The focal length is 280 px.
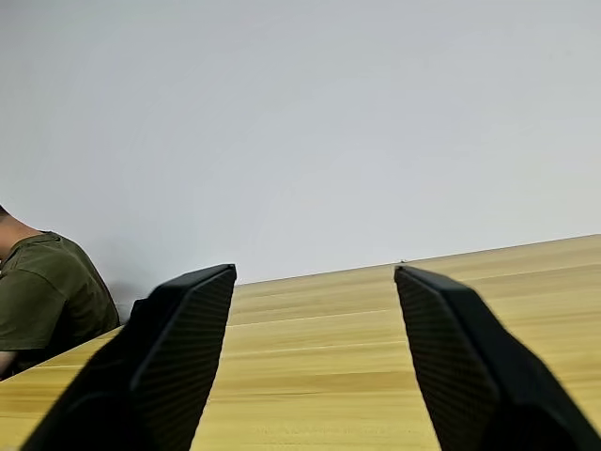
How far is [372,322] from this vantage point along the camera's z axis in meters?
0.427

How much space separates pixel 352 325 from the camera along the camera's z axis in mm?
430

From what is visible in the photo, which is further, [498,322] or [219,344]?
[219,344]

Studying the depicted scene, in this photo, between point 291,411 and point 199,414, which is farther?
point 291,411

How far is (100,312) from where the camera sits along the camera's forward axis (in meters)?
0.781

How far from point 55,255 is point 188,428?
87.2 cm

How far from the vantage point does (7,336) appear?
61.2 cm

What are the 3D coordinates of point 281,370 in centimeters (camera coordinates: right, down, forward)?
(-2.7, 15.3, 34.4)

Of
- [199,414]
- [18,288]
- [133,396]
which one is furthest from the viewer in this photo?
[18,288]

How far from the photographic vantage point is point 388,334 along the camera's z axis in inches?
15.20

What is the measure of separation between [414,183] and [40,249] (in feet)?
3.132

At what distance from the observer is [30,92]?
85.8cm

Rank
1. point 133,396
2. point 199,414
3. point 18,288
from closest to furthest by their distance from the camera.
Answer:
1. point 133,396
2. point 199,414
3. point 18,288

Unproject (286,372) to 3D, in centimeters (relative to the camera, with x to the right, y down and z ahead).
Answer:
(-2.0, 15.2, 33.8)

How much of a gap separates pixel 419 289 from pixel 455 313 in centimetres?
1.8

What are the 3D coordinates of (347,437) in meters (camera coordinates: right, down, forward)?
(0.036, 0.157, 0.232)

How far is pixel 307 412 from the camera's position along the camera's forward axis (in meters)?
0.268

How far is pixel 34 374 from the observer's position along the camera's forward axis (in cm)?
47.0

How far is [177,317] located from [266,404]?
0.878 feet

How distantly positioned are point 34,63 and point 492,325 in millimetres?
1280

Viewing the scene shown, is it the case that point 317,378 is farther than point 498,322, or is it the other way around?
point 317,378

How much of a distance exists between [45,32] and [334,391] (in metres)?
1.217

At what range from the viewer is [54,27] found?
0.800m
